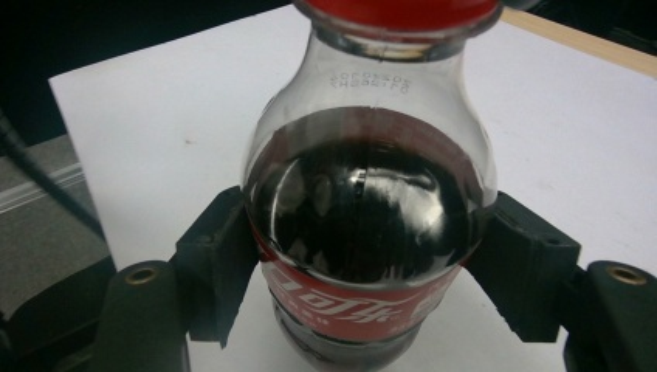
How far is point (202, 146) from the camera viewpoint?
28.3cm

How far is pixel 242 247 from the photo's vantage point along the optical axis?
86mm

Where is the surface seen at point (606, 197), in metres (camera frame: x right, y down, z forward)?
(0.197, 0.008, 0.235)

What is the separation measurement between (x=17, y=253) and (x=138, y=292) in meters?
1.12

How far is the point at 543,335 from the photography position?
0.249 ft

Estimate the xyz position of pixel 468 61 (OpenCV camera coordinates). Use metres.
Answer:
(0.152, -0.135, 0.358)

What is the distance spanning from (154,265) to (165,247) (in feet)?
0.55

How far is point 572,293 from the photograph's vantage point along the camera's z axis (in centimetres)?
6.8

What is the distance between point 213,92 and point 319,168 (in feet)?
0.99

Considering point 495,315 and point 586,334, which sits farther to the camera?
point 495,315

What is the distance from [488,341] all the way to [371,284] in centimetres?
14.6

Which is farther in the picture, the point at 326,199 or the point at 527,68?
the point at 527,68

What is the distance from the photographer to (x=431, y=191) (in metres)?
0.07

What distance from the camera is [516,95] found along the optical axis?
0.32m

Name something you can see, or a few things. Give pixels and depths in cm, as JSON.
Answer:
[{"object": "red label", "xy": [347, 298], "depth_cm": 7.3}]

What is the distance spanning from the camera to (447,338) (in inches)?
7.00

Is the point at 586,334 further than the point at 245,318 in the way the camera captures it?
No

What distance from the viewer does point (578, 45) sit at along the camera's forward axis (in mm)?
397
